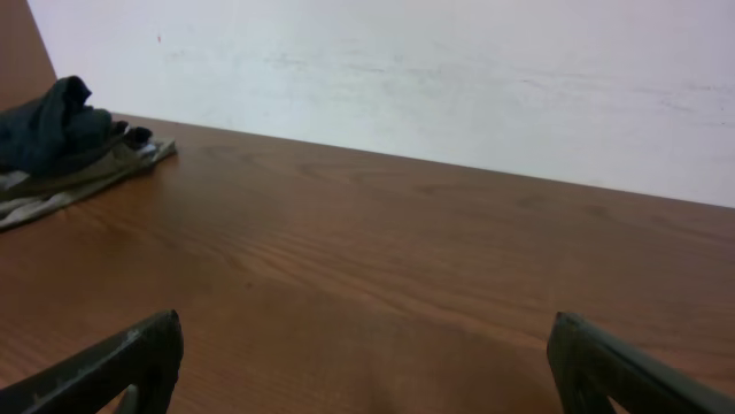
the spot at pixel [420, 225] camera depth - 454 millimeters
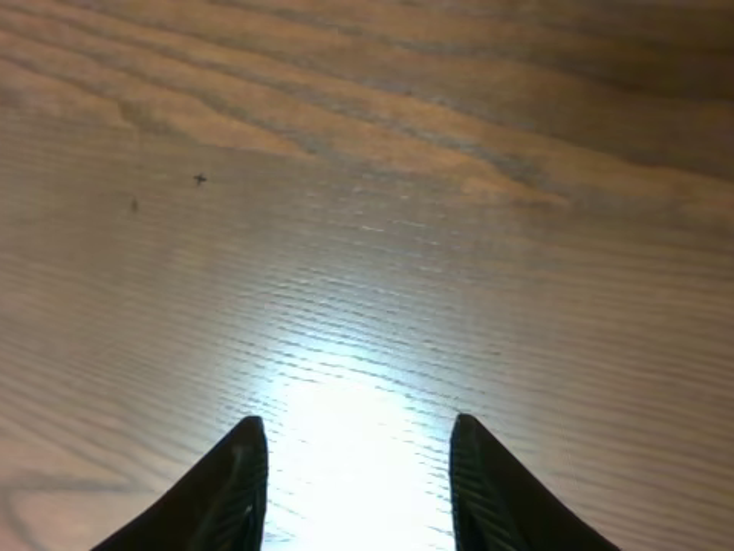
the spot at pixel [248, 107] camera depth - 219 millimeters
